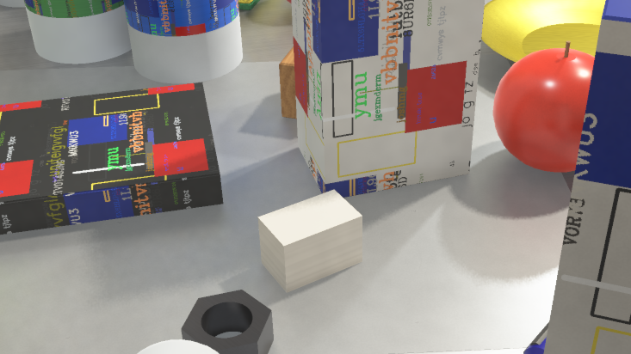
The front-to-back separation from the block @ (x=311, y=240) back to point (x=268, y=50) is 26 cm.
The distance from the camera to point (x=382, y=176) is 53 cm.
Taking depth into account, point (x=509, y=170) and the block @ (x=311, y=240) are 17 cm apart.
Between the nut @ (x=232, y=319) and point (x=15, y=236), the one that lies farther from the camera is point (x=15, y=236).
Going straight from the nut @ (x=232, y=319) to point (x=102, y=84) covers 30 cm.
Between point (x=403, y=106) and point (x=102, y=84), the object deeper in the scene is point (x=102, y=84).
